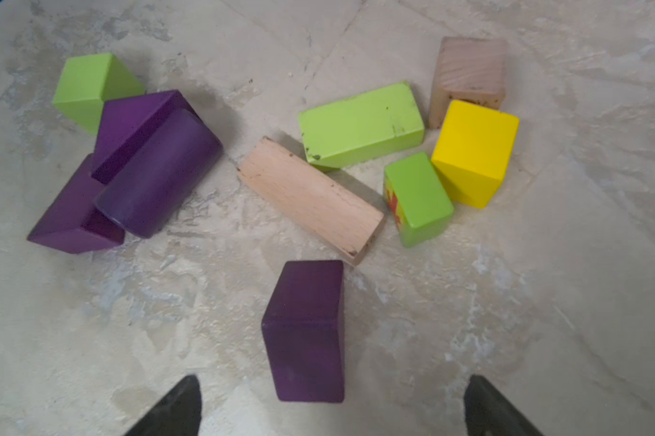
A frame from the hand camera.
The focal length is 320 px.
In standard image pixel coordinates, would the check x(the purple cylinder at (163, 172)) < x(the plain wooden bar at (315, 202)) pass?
yes

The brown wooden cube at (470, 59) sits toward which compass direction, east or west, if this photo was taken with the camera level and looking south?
west

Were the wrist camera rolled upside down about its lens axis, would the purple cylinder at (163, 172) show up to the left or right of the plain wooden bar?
right

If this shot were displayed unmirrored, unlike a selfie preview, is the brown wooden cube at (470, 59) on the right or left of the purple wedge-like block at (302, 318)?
right

